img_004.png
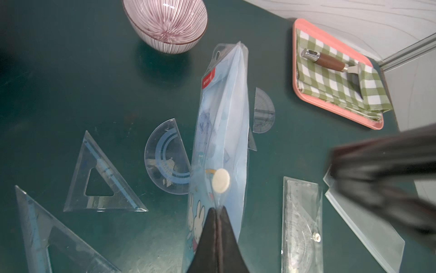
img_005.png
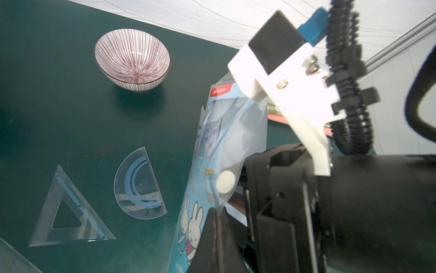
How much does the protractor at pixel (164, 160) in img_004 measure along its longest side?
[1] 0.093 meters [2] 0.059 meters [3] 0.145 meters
[1]

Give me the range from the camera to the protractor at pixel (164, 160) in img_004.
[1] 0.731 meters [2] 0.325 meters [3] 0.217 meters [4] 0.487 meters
[3]

